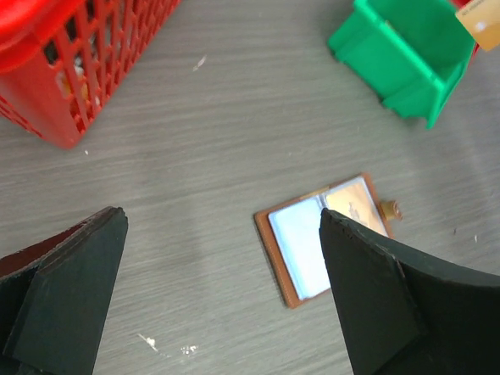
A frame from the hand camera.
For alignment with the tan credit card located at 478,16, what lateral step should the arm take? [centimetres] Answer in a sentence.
The left/right displacement of the tan credit card located at 478,16 relative to the tool tip is 26.8 cm right.
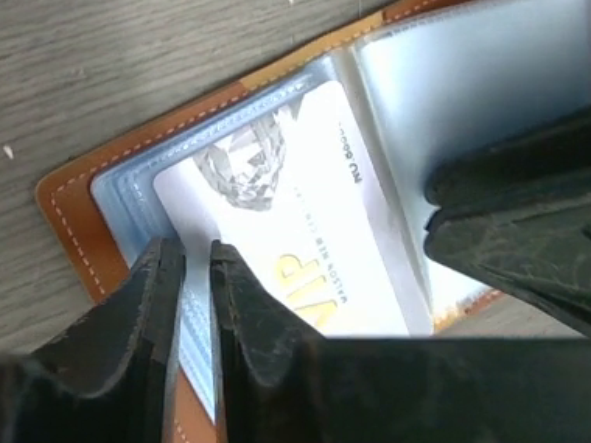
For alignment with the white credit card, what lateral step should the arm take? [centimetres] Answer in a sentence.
The left/right displacement of the white credit card relative to the tool tip is 2.4 cm right.
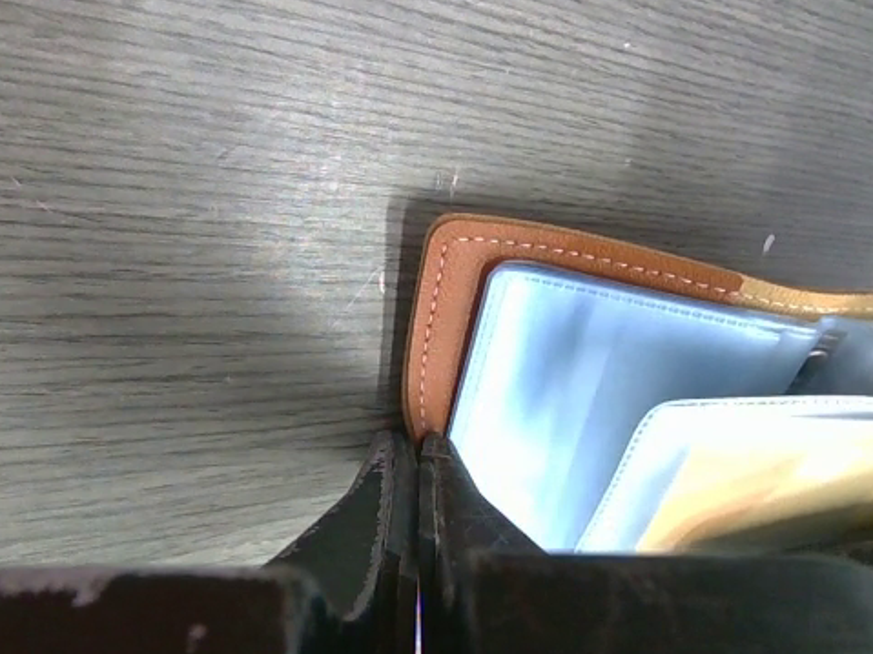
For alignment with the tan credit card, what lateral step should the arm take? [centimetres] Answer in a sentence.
The left/right displacement of the tan credit card relative to the tool tip is 7.2 cm right.
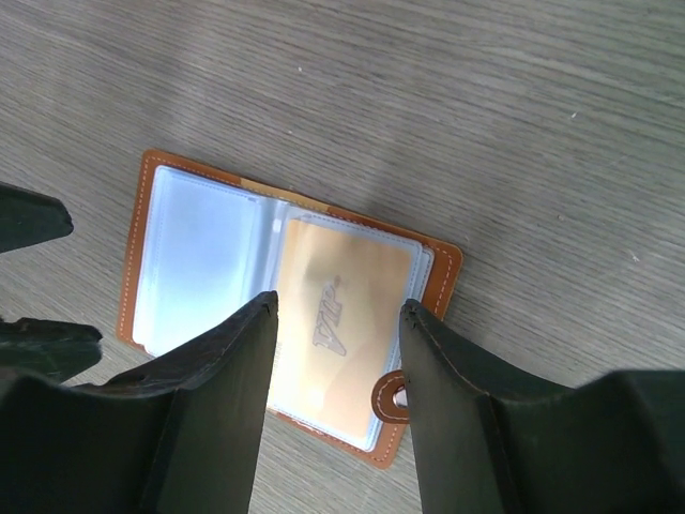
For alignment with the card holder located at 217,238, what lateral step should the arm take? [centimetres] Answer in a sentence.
The left/right displacement of the card holder located at 217,238 relative to the tool tip is 5.5 cm left.
